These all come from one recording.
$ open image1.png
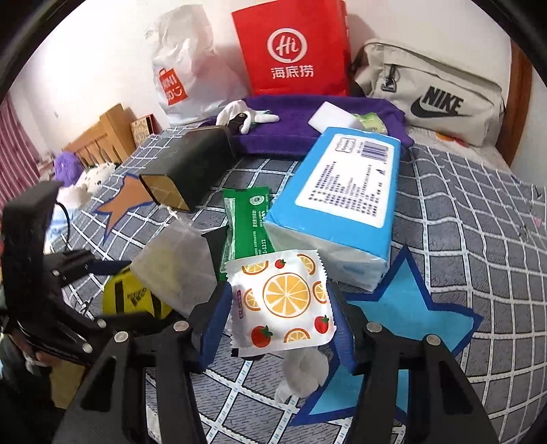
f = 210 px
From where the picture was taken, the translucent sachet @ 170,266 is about 15.9 cm away.
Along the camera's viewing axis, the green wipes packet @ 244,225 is 20.7 cm out.
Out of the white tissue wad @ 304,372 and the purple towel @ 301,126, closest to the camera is the white tissue wad.
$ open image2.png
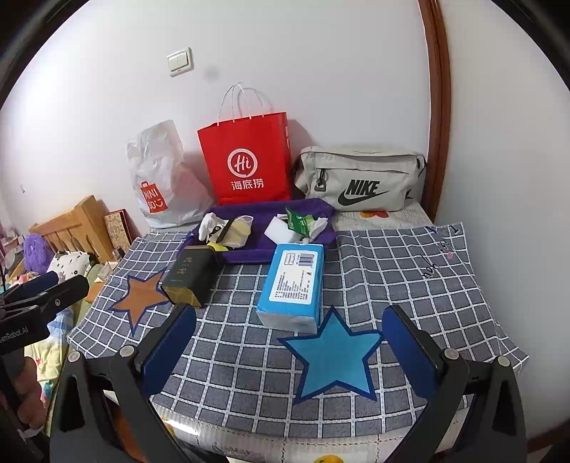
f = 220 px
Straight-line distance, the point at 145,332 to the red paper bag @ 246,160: 48.3 cm.
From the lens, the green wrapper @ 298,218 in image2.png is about 52.7 cm away.
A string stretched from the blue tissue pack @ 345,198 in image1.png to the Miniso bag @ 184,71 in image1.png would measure 45.5 cm.
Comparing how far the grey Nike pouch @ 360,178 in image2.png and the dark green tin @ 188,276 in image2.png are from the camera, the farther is the grey Nike pouch.
